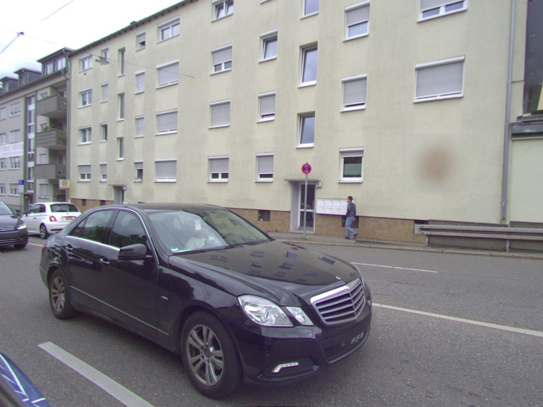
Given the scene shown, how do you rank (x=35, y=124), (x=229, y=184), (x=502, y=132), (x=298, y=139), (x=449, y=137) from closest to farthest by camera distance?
(x=502, y=132)
(x=449, y=137)
(x=298, y=139)
(x=229, y=184)
(x=35, y=124)

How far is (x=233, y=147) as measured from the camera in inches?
702

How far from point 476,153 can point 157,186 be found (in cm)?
1753

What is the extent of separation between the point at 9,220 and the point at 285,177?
10262mm

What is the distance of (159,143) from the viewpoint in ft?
70.4

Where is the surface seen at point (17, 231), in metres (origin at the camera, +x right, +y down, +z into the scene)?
(-7.61, 0.82, 10.33)

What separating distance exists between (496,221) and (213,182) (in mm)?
13210

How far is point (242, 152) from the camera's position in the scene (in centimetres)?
1739

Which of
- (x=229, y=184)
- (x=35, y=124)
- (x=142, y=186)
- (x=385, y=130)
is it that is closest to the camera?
(x=385, y=130)

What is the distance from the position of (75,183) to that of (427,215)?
27.2 meters

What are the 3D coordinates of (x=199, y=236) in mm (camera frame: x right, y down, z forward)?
(-985, 448, 4696)

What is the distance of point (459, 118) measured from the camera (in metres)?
11.5

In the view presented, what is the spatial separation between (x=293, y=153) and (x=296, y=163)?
0.52 metres

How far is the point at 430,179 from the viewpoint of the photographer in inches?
481

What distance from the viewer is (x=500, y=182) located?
1082 cm

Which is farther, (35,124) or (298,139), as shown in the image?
(35,124)

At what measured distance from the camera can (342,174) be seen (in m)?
14.3

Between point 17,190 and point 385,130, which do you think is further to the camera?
point 17,190

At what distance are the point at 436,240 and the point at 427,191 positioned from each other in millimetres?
2459

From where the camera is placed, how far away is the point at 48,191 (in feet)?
103

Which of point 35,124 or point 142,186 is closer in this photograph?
point 142,186

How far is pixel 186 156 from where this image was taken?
1997 cm

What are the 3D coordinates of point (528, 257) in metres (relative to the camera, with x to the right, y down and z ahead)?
(6.56, 1.35, 8.48)
